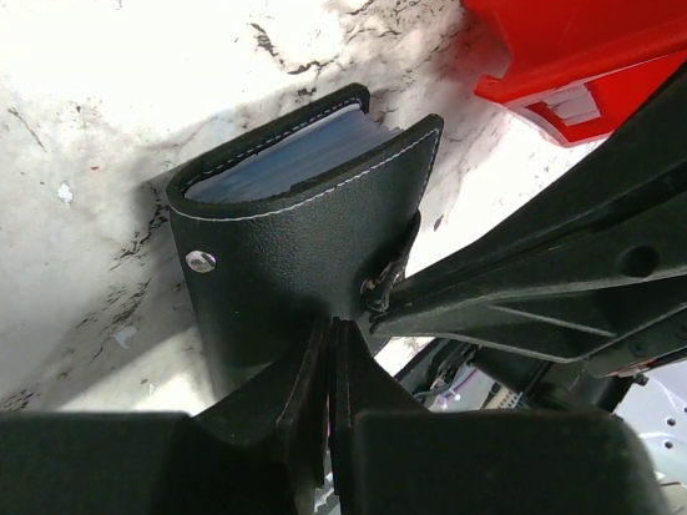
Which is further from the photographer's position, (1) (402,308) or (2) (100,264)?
(1) (402,308)

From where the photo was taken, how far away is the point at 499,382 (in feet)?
1.535

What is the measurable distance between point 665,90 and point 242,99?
10.9 cm

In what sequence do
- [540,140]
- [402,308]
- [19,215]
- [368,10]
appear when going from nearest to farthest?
1. [19,215]
2. [368,10]
3. [402,308]
4. [540,140]

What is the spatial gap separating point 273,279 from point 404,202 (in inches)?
1.87

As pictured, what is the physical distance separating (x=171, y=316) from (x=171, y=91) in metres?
0.062

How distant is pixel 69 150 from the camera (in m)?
0.089

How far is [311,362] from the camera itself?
0.104m

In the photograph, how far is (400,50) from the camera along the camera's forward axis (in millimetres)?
150

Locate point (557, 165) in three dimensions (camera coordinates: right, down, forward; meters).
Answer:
(0.178, -0.076, 0.401)

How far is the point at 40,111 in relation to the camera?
82 mm

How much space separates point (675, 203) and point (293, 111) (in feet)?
0.325

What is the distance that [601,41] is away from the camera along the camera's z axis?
13.3cm

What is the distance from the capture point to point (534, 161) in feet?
1.100

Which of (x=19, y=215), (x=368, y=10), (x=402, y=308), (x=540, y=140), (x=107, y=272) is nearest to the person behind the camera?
(x=19, y=215)

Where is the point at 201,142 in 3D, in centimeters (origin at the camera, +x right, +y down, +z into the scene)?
(-3.2, -2.6, 11.1)

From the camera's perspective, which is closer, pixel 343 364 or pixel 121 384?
pixel 343 364

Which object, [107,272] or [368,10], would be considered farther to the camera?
[368,10]

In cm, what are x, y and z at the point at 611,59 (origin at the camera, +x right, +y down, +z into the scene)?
(7.2, -5.3, 13.0)

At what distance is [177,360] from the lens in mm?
146

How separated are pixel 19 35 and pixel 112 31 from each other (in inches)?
0.57

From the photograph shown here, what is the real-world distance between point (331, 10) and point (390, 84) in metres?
0.040

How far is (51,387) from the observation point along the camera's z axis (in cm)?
11.4
